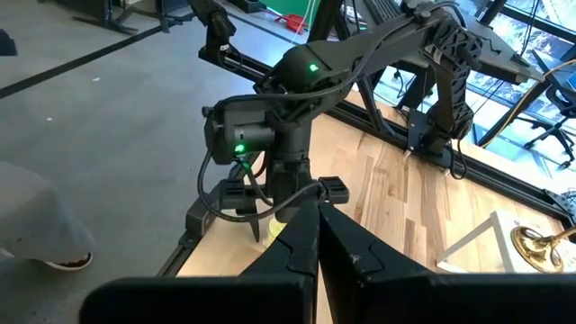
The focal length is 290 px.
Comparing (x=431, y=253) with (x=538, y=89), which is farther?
(x=538, y=89)

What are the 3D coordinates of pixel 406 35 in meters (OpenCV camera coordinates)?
(0.147, -0.166, 0.378)

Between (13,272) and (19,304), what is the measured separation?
0.127 metres

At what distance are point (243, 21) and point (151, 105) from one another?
1.816 meters

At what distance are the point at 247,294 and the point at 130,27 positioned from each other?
2997mm

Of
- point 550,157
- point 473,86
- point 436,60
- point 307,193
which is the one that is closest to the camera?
point 307,193

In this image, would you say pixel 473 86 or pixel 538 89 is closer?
pixel 538 89

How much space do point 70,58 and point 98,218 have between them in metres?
1.330

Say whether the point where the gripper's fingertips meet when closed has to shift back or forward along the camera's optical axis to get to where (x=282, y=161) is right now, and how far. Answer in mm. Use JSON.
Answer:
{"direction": "forward", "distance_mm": 274}

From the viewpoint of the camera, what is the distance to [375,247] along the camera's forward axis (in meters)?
0.069

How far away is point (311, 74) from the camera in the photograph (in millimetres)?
328

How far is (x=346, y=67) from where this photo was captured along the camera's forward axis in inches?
13.52

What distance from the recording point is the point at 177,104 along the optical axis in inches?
74.48

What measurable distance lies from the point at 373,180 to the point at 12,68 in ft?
7.247

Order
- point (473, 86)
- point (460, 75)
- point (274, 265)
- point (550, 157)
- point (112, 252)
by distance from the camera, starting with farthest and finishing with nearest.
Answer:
1. point (473, 86)
2. point (550, 157)
3. point (112, 252)
4. point (460, 75)
5. point (274, 265)

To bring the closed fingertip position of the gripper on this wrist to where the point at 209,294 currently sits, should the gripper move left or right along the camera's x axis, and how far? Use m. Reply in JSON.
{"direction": "left", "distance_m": 0.021}

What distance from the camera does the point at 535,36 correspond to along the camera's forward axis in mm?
3128

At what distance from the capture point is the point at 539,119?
312.5 cm

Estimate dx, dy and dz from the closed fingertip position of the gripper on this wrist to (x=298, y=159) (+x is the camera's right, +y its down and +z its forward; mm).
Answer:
(-4, -22, 276)

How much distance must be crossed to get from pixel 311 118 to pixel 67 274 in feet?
4.030

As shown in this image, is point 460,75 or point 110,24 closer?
point 460,75

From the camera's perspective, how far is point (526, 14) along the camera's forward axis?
3041 millimetres

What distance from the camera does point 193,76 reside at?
2.162 meters

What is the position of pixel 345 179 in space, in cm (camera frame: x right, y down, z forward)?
(10.7, 3.5, 60.7)

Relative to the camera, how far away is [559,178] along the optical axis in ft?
8.728

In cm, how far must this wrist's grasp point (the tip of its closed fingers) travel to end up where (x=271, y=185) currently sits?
28.8

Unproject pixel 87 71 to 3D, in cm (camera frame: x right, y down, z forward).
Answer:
(-134.5, -59.4, 188.5)
